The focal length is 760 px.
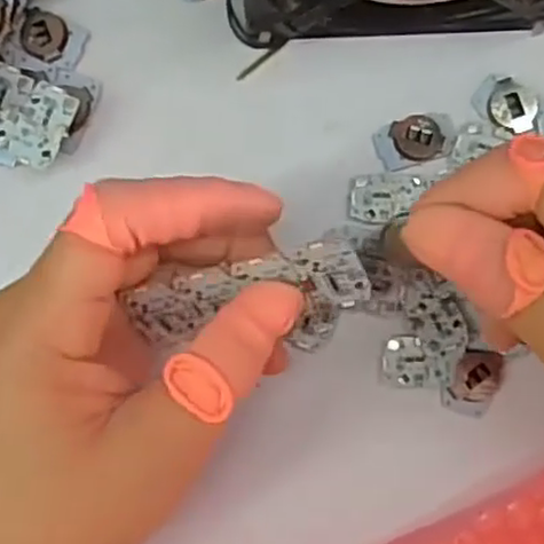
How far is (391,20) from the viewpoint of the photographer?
27.3 centimetres

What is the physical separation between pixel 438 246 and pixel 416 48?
0.385 feet

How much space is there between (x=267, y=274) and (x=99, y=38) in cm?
13.6

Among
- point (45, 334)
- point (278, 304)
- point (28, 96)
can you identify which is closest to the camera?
point (45, 334)

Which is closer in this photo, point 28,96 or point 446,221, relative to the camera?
point 446,221

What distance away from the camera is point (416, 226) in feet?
0.685

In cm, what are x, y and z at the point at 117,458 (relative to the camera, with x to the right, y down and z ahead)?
(-3.9, 4.7, 20.0)

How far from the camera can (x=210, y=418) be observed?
8.08 inches

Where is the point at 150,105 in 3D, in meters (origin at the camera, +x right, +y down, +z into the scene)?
(-0.046, -0.064, 0.290)

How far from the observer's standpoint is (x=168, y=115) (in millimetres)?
290

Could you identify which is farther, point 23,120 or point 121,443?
point 23,120

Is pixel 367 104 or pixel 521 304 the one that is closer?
pixel 521 304

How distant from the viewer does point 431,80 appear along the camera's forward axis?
0.291m

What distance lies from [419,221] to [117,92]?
0.462 feet

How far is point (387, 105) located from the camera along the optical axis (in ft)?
0.957

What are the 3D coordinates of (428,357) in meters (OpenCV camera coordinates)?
(0.057, 0.030, 0.275)

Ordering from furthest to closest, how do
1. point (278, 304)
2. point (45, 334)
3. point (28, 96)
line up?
1. point (28, 96)
2. point (278, 304)
3. point (45, 334)

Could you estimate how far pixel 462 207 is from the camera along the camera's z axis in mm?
204

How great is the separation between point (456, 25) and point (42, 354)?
7.54 inches

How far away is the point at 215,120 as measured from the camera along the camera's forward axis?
293 millimetres

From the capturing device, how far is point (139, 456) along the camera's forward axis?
0.201 m

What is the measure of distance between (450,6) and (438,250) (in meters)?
0.106
